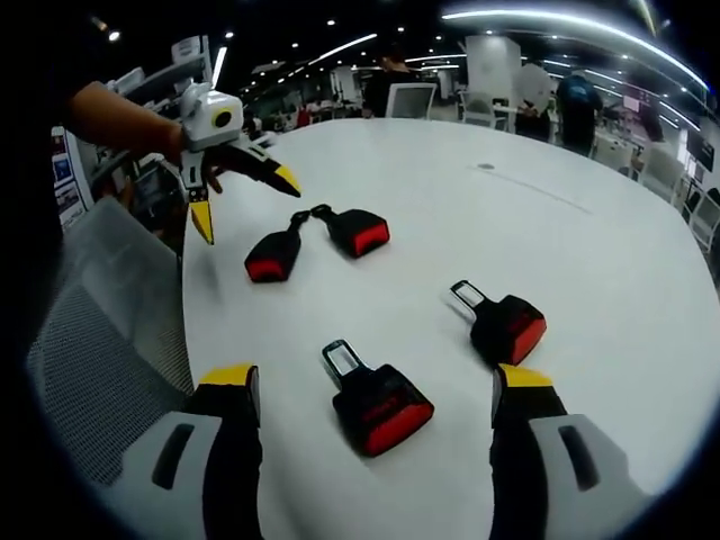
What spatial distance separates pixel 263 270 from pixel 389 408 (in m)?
0.197

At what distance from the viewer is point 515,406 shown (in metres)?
0.064

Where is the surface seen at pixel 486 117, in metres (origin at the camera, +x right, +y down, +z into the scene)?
(1.479, -1.850, 2.260)

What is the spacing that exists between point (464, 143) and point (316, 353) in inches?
28.63

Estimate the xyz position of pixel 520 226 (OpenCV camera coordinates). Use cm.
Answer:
(20.7, -5.4, 27.1)

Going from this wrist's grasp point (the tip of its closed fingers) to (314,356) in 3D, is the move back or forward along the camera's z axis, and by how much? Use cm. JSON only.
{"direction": "forward", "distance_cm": 5.4}

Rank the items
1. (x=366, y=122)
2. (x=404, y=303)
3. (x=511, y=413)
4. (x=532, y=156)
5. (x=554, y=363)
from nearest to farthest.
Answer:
(x=511, y=413), (x=554, y=363), (x=404, y=303), (x=532, y=156), (x=366, y=122)

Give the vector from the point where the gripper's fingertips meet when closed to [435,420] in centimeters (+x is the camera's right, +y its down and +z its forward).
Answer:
(4.1, 3.9, 0.2)

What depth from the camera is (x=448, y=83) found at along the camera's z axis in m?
3.846

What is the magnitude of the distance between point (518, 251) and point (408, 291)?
143mm

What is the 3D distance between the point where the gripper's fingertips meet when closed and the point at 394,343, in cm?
5.7

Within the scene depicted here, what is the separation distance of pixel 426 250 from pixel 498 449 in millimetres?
220

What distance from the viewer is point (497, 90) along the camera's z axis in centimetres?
311.3

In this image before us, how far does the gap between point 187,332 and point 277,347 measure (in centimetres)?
13.3

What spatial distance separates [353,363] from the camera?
6.66 inches

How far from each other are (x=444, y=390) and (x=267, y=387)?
135 millimetres

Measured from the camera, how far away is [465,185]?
1.262 feet

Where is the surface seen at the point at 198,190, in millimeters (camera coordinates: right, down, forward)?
(-193, -87, 212)

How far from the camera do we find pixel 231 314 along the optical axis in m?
0.226

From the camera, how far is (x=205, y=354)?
18.7 centimetres

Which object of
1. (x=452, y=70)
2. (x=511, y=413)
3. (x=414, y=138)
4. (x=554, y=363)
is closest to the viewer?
(x=511, y=413)

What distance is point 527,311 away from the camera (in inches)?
5.82

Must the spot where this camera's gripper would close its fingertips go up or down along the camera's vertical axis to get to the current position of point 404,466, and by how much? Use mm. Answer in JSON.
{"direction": "down", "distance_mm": 61}

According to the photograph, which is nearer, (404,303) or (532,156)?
(404,303)

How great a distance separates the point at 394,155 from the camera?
569 mm

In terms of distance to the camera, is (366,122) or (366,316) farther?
(366,122)
